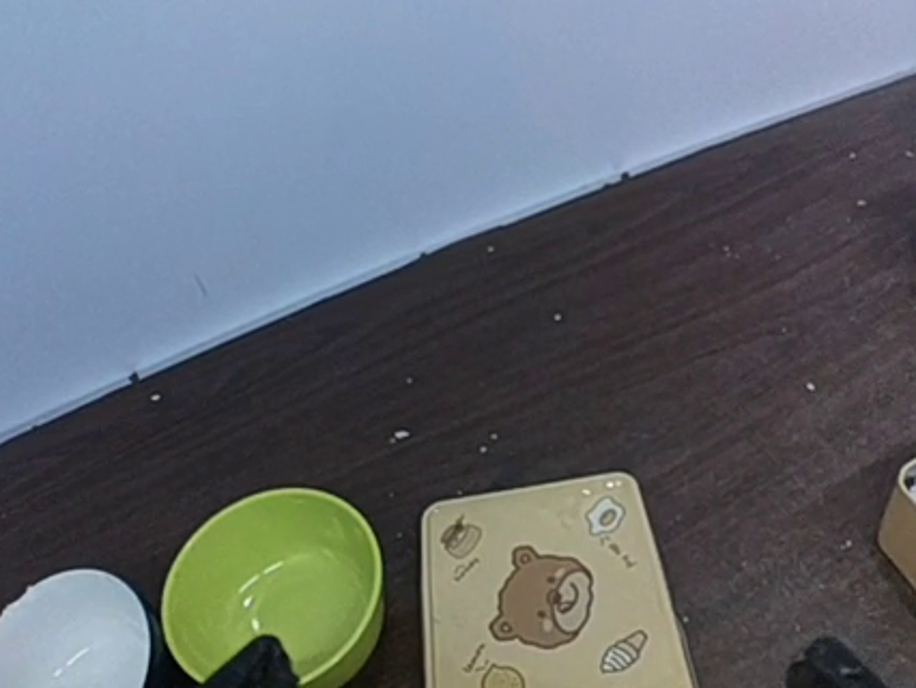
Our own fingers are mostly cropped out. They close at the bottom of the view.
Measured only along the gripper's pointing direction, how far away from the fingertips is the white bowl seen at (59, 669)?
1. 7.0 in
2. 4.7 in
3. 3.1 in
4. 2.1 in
2.
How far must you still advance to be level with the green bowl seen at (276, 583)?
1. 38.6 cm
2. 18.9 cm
2.
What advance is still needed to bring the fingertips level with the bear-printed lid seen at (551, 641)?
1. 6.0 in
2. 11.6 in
1.
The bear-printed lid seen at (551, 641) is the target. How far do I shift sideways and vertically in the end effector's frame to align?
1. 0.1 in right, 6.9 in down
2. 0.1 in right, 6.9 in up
1.
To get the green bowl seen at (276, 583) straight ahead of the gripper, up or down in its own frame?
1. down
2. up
1.
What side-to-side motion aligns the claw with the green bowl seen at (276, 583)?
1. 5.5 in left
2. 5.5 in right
1.
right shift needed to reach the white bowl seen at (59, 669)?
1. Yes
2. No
2.
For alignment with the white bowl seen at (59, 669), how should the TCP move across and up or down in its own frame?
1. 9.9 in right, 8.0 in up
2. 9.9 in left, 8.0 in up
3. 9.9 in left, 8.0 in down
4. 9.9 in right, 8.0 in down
3.
